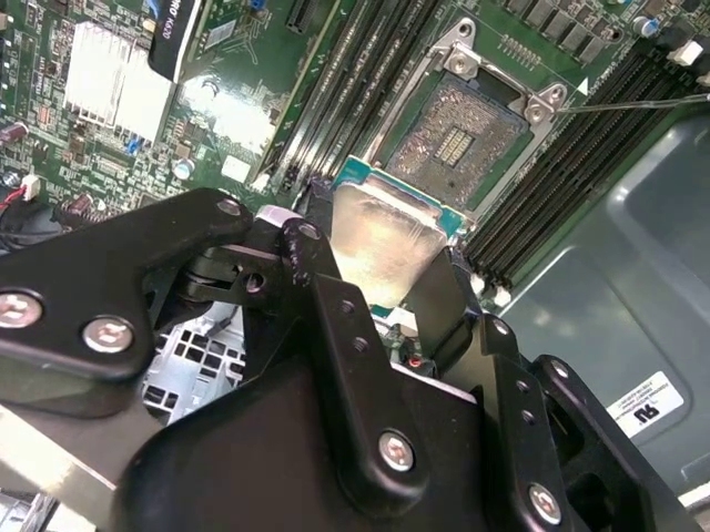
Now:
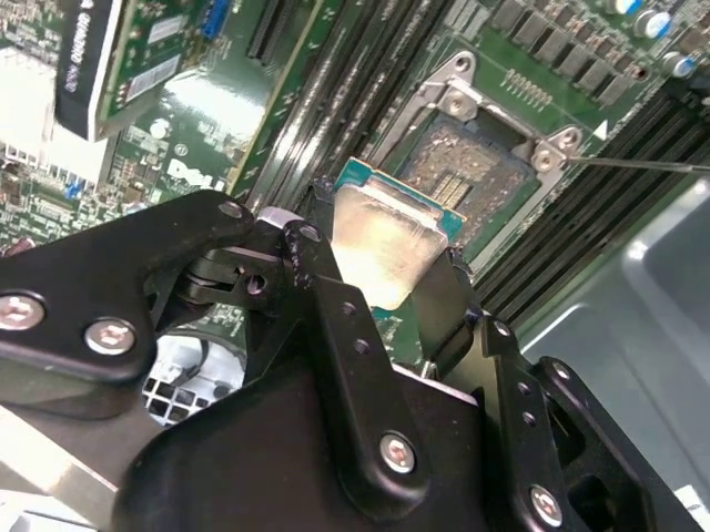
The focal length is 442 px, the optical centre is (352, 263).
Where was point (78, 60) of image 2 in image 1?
[174, 13]
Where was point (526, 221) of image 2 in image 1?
[522, 170]
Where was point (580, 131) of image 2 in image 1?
[566, 87]
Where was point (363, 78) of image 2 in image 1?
[381, 43]
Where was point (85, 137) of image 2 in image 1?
[171, 79]
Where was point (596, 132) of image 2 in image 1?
[579, 88]
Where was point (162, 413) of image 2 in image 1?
[198, 360]
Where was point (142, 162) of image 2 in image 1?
[191, 121]
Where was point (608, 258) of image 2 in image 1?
[594, 204]
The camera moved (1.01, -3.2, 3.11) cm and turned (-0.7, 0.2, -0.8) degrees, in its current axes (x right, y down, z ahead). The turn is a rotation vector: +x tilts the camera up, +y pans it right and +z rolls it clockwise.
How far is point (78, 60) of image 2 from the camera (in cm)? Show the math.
In image 1: (174, 13)
Lens distortion: small
Without the rotation = (174, 13) rotated by (0.7, -0.2, 0.8) degrees = (175, 3)
Parallax in x = 175 - 78 = 97 px
Pixels from centre = 175 - 352 = -177 px
Depth = (focal length * move right - pixels from centre * move ahead) / parallax = (442 * 1.01 - (-177) * 3.11) / 97 = (446.42 - (-550.47)) / 97 = 996.89 / 97 = 10.3 cm
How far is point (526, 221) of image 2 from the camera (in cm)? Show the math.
In image 1: (522, 170)
Lens distortion: small
Without the rotation = (522, 170) rotated by (0.7, -0.2, 0.8) degrees = (522, 167)
Parallax in y = 167 - 221 = -54 px
Pixels from centre = 167 - 263 = -96 px
Depth = (focal length * move down - pixels from centre * move ahead) / parallax = (442 * (-3.2) - (-96) * 3.11) / (-54) = (-1414.4 - (-298.56)) / (-54) = -1115.84 / (-54) = 20.7 cm
